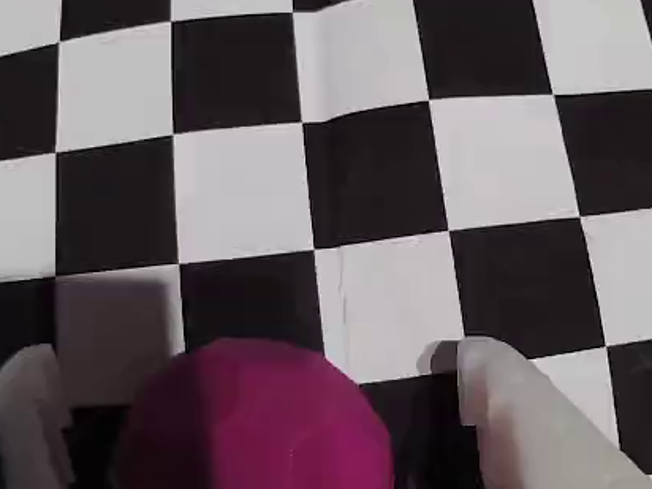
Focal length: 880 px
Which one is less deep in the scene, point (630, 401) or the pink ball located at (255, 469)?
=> the pink ball located at (255, 469)
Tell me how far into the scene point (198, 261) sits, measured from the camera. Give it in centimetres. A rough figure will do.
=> around 13 cm
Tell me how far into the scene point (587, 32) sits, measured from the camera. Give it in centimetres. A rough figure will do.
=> around 13 cm
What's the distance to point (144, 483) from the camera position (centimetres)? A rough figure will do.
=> around 9 cm
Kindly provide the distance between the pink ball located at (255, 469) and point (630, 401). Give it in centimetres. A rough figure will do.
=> around 6 cm
